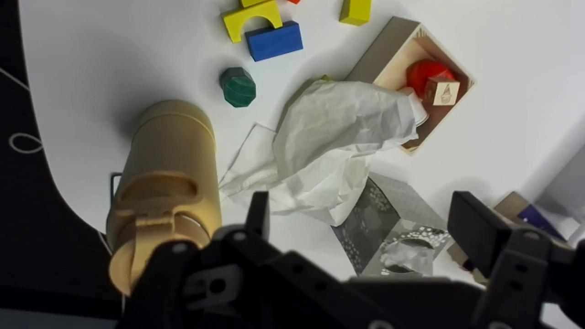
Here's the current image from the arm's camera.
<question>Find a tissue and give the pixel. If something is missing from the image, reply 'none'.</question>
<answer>(329, 141)</answer>
